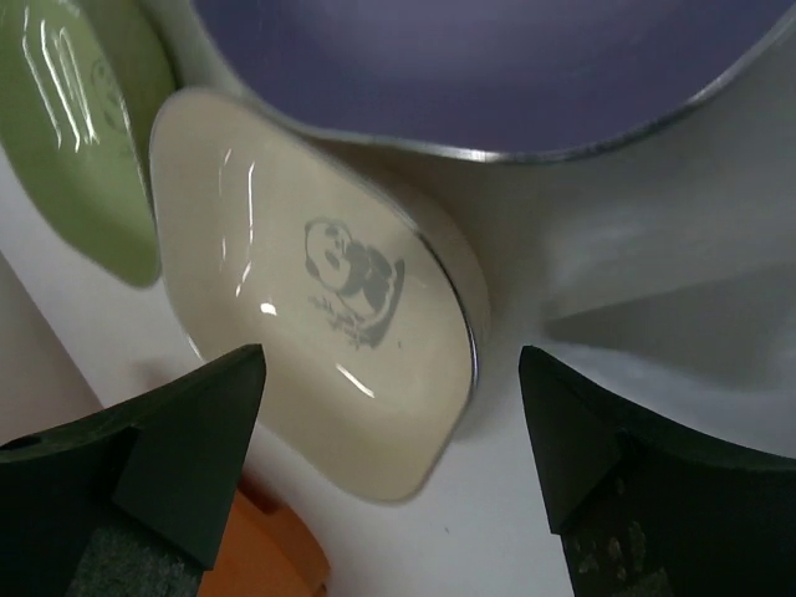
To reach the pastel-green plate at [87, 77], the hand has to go left.
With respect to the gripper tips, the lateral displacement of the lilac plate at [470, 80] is 2.0 centimeters right.
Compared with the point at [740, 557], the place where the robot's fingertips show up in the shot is higher.
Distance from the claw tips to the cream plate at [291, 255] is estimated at 8.7 centimeters.
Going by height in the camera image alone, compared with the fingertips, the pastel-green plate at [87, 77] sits higher.
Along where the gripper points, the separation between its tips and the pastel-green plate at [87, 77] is 15.9 centimeters.
